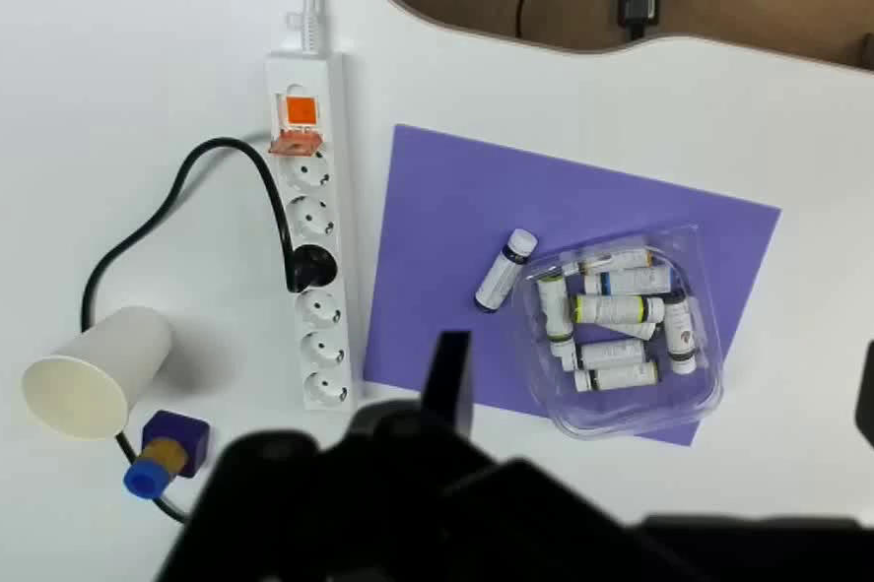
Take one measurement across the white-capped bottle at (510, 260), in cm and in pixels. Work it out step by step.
Actual size ~ 8.0 cm
Opposite edges: (482, 310), (527, 231)
Size in pixels = sqrt((527 - 482)**2 + (310 - 231)**2) = 91 px
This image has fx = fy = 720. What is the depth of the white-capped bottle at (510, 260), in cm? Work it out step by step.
Distance from the camera = focal length * actual size / size in pixels = 720 * 8.0 / 91 = 63.3 cm
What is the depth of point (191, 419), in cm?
74.1
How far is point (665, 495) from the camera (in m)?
0.75
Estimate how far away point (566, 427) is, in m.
0.69
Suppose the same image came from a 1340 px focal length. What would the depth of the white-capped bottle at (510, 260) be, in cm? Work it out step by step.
Distance from the camera = focal length * actual size / size in pixels = 1340 * 8.0 / 91 = 117.8 cm
